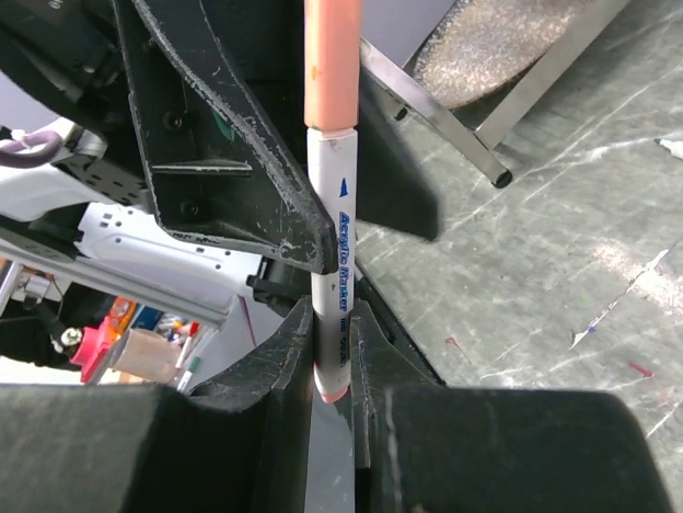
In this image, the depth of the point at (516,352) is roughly 386 mm.
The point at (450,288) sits 470 mm from the camera.
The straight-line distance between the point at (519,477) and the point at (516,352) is 391 mm.
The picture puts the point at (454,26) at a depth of 607 mm.
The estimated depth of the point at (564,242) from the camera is 394 mm.
